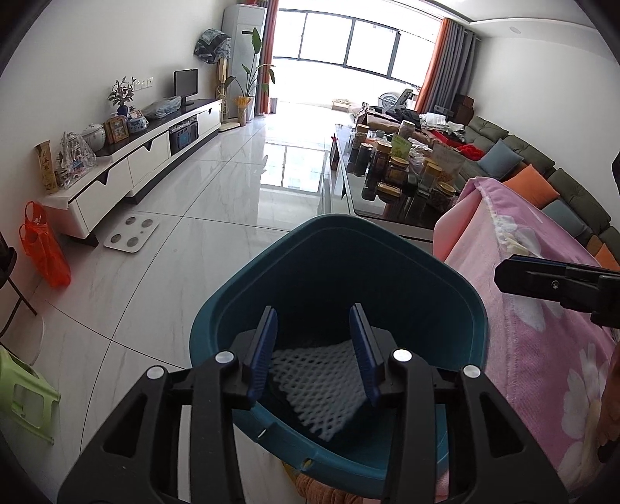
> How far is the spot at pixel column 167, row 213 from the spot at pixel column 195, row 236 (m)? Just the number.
0.313
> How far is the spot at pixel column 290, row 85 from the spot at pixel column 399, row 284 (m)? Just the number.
4.800
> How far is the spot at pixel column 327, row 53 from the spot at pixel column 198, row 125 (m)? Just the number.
3.474
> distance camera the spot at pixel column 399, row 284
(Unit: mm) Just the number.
226
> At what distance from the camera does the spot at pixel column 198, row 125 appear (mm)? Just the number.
1752
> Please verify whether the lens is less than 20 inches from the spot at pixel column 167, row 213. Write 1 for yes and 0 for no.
0
